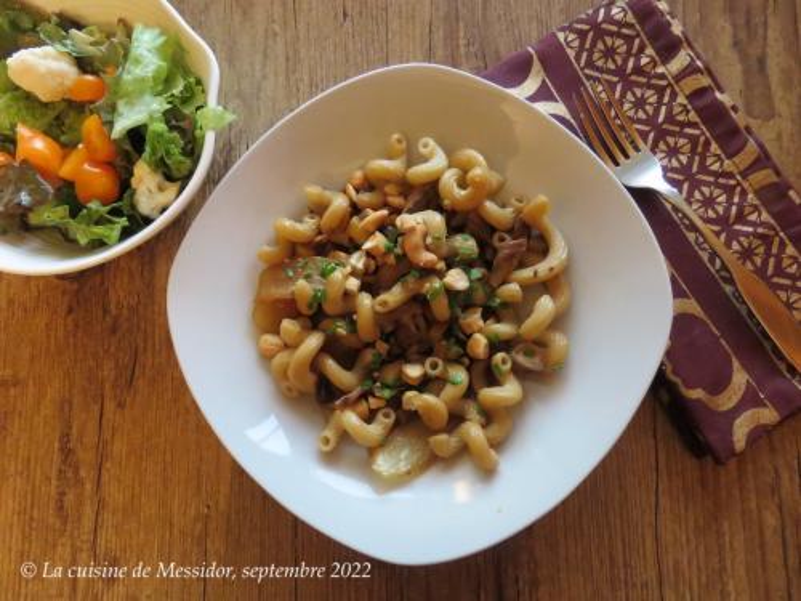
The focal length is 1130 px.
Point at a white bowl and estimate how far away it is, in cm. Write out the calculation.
Location: (548, 411)
Edges: (169, 286), (664, 348)
Size in the image = √((664 − 169)² + (348 − 286)²) = 499 px
Physical size ≈ 23.3 cm
Distance from the camera = focal length × physical size ÷ size in the image = 1130 × 23.3 ÷ 499 = 52.8 cm
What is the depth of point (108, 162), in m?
0.54
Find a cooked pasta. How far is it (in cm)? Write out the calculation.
Location: (414, 303)
Edges: (321, 451), (519, 194)
Size in the image = √((519 − 321)² + (451 − 194)²) = 324 px
Physical size ≈ 15.2 cm
Distance from the camera = focal length × physical size ÷ size in the image = 1130 × 15.2 ÷ 324 = 53.0 cm
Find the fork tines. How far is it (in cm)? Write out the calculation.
Location: (607, 124)
Edges: (588, 82), (627, 159)
Size in the image = √((627 − 588)² + (159 − 82)²) = 86 px
Physical size ≈ 4.3 cm
Distance from the camera = focal length × physical size ÷ size in the image = 1130 × 4.3 ÷ 86 = 56.5 cm
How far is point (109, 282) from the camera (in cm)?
57.1
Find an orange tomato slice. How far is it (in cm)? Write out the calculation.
Location: (39, 151)
Edges: (16, 129), (58, 170)
Size in the image = √((58 − 16)² + (170 − 129)²) = 59 px
Physical size ≈ 2.8 cm
Distance from the camera = focal length × physical size ÷ size in the image = 1130 × 2.8 ÷ 59 = 53.6 cm
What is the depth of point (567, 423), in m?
0.52
